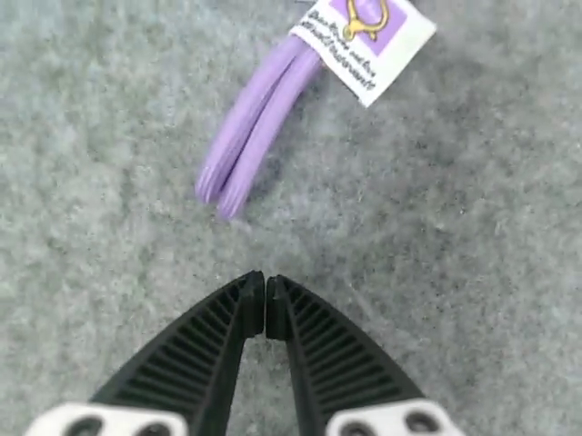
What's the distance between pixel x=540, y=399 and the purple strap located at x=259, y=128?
0.135 meters
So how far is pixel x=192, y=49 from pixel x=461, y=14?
0.101 meters
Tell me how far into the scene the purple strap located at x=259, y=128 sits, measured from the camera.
0.141 meters
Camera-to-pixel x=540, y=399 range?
0.142 meters
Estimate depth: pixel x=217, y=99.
0.146 meters
